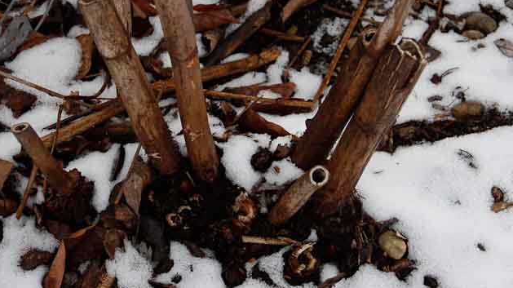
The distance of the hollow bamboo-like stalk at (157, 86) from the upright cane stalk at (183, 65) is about 18.8 centimetres.
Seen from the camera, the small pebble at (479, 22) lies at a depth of 87.8 centimetres.
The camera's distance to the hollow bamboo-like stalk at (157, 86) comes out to 81.0 centimetres.
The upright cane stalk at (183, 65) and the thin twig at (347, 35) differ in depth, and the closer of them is the upright cane stalk.
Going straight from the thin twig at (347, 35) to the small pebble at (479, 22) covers 15.8 centimetres.
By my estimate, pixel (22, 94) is 81.3 centimetres from the camera.
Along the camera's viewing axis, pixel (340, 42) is 87.7 centimetres out.
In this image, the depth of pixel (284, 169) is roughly 75.1 centimetres.
